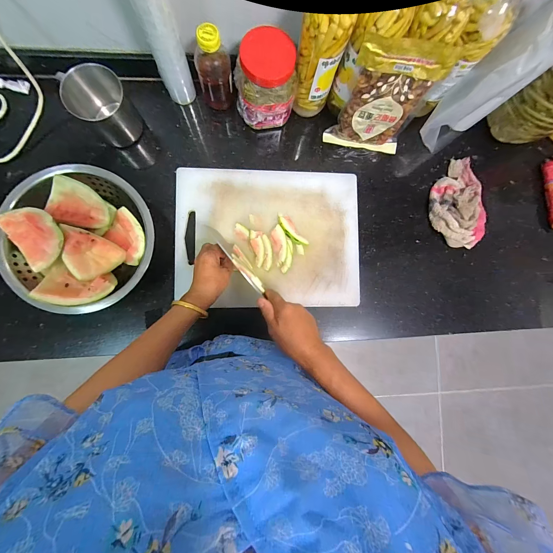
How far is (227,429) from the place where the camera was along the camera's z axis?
0.156 m

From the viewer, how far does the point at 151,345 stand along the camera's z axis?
34.3 centimetres

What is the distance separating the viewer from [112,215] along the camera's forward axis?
494mm

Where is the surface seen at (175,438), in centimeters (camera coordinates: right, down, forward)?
(-5.6, 9.0, 14.4)

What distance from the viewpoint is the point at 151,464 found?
5.21 inches

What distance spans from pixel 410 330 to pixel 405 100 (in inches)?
18.61

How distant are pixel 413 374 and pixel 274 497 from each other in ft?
5.027

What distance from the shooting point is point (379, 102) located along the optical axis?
1.604 ft

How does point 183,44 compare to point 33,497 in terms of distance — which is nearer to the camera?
point 33,497

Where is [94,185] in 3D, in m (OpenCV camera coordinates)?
(-0.352, -0.177, 0.499)

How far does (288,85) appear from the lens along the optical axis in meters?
0.478

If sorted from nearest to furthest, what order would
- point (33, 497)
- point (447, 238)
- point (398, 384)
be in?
point (33, 497) → point (447, 238) → point (398, 384)

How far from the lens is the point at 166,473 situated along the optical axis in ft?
0.432

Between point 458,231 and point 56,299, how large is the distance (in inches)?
31.71

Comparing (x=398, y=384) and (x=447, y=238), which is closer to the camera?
(x=447, y=238)

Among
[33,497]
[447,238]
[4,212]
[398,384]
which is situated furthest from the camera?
[398,384]

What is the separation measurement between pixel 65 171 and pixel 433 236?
2.498 ft

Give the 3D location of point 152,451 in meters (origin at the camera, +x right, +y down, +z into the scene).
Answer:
(-0.065, 0.092, 0.137)

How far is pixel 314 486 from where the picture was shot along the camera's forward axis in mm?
144

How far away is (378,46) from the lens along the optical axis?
0.410 m

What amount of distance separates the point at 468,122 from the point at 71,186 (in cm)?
86.0

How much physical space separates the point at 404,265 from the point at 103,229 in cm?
63.8

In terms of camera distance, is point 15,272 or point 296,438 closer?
point 296,438
